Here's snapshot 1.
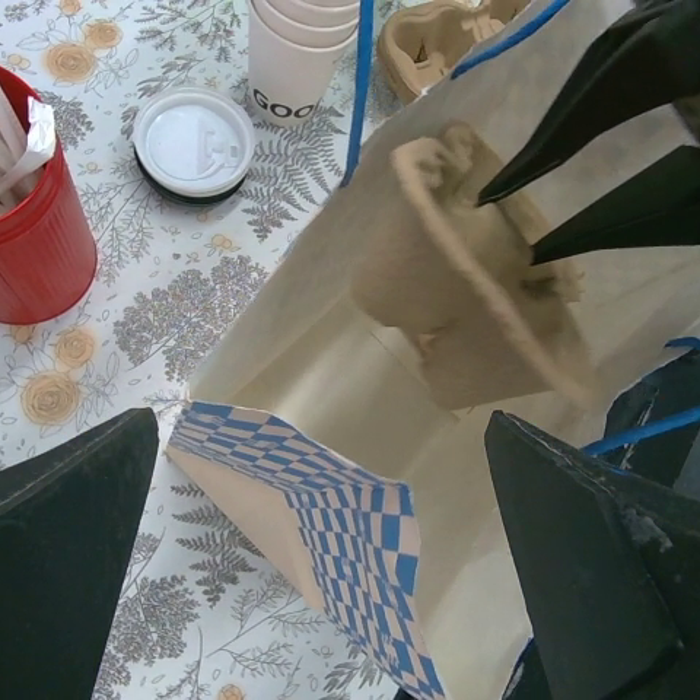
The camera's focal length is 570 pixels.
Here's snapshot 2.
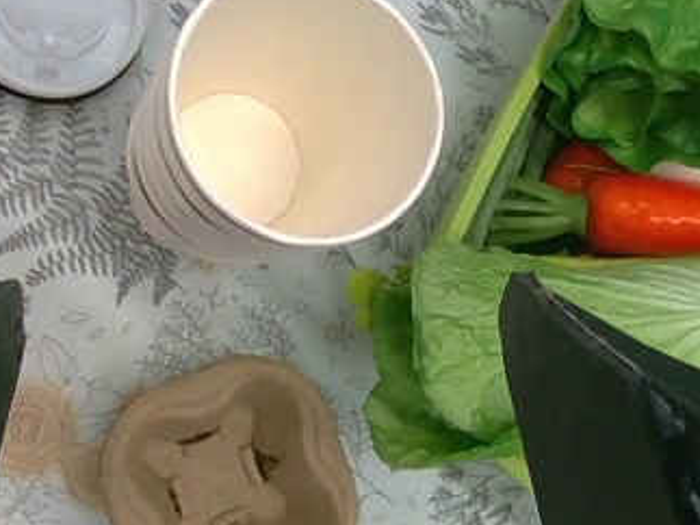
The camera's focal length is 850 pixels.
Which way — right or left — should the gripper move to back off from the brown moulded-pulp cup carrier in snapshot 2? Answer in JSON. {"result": "right"}
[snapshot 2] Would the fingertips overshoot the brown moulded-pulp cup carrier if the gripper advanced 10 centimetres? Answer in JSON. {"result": true}
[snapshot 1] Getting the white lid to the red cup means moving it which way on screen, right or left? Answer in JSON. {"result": "left"}
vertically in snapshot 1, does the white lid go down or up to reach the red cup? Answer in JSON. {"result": "down"}
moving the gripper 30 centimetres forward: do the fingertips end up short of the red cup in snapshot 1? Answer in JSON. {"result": false}
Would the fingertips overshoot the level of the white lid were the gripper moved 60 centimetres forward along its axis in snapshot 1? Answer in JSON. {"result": true}
